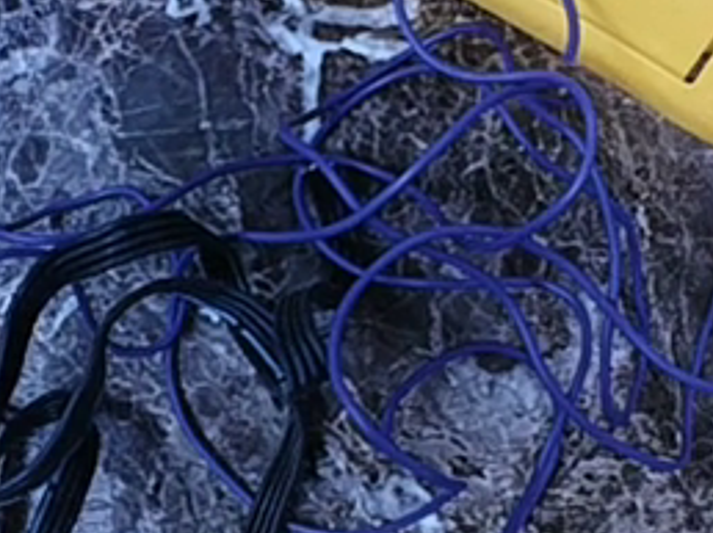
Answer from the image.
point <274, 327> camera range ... 18.4 centimetres
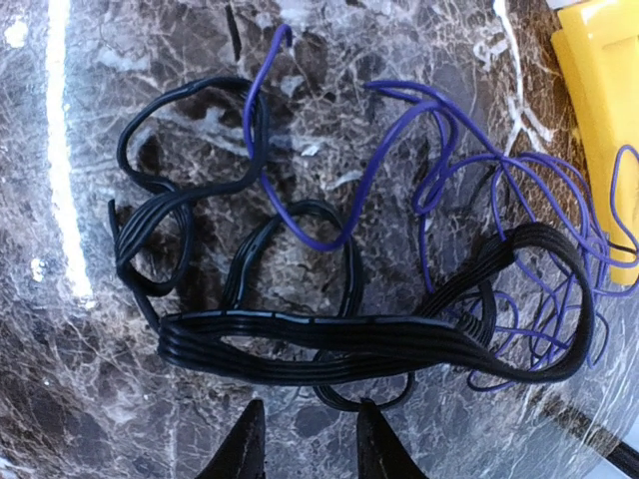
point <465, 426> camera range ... 13.8 centimetres
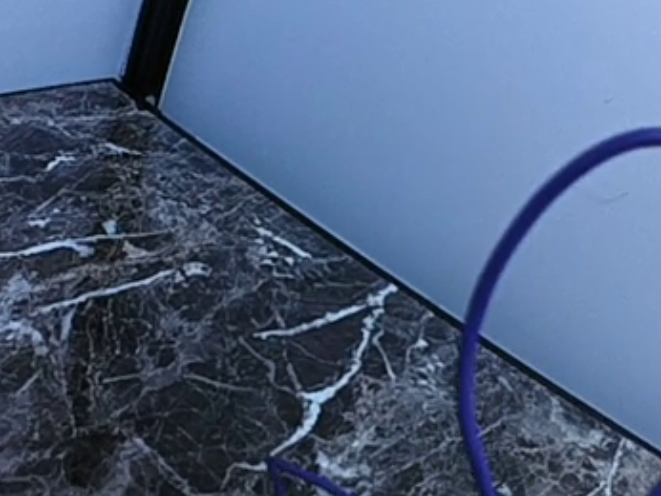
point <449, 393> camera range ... 34.7 centimetres
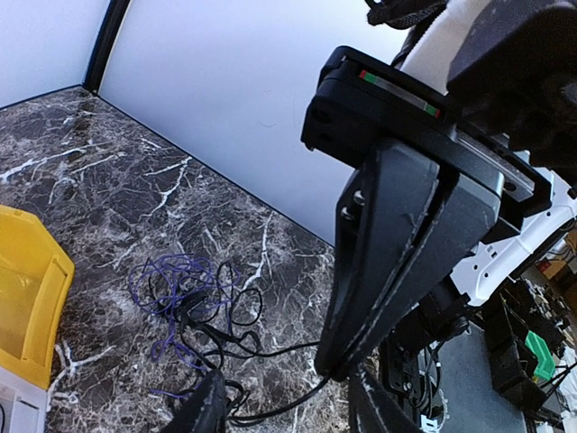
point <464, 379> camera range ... 45.9 centimetres
